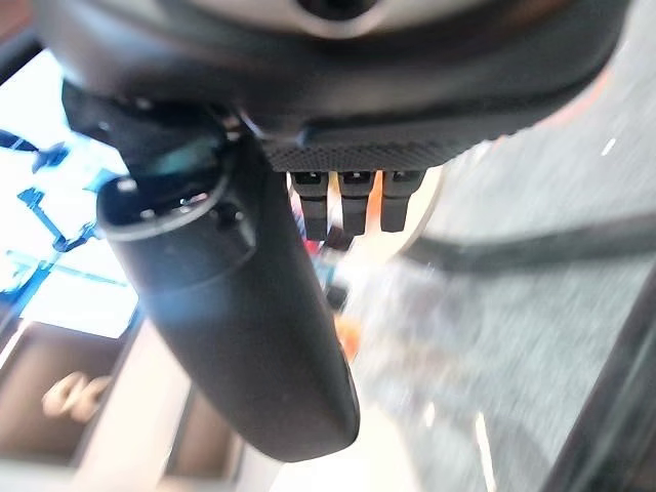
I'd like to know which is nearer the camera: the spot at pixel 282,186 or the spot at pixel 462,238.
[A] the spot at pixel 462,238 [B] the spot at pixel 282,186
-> B
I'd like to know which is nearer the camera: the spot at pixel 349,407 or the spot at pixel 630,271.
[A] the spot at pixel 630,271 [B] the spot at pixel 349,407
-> B
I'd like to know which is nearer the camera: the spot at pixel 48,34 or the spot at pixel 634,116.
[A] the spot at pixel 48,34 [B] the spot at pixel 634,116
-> A
